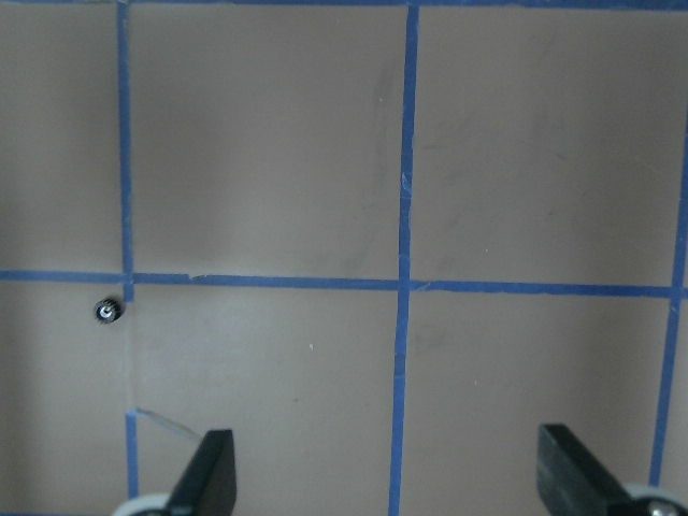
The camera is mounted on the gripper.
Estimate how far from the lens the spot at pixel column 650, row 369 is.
44.5 cm

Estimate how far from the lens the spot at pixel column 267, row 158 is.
43.0 cm

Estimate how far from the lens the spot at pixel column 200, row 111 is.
42.6 cm

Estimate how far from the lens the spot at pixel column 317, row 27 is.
41.6 cm

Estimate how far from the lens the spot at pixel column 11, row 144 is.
43.3 cm

